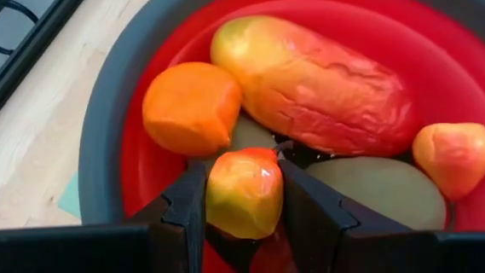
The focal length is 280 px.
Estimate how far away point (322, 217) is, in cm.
6.7
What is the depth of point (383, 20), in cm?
14.7
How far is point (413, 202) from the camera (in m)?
0.12
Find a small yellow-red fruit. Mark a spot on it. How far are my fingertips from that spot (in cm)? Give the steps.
Where the fingertips would meet: at (242, 170), depth ≈ 11.0 cm
Small yellow-red fruit: at (244, 191), depth ≈ 8.7 cm
Ahead = object depth - fingertip depth = 8.7 - 11.0 = -2.3 cm
Right of the fingertips ≈ -0.1 cm
Down from the fingertips ≈ 0.3 cm
Straight-line distance = √(ahead² + right² + down²) = √((-2.3)² + (-0.1)² + 0.3²) = 2.3 cm
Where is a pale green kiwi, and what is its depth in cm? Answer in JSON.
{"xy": [372, 189], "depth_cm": 12.4}
